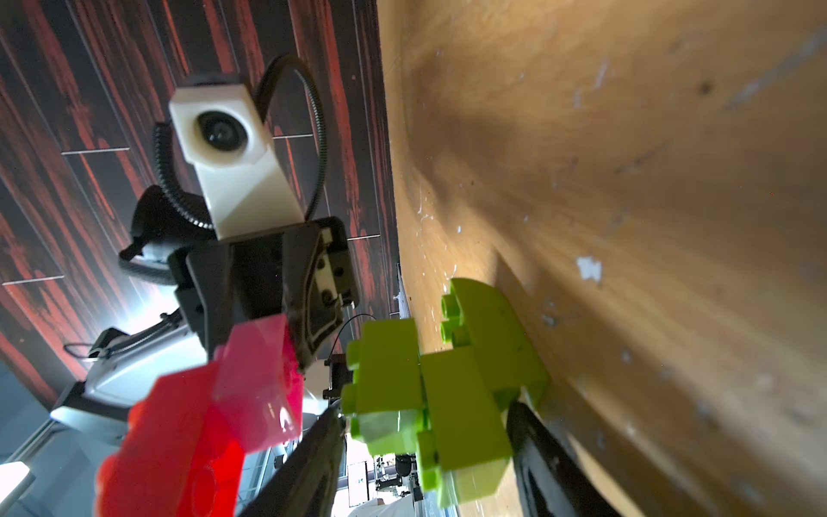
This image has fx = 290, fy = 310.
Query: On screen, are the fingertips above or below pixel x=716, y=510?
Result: above
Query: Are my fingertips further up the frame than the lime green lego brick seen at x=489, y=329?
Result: no
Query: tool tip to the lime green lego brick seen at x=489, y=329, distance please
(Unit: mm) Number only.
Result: 37
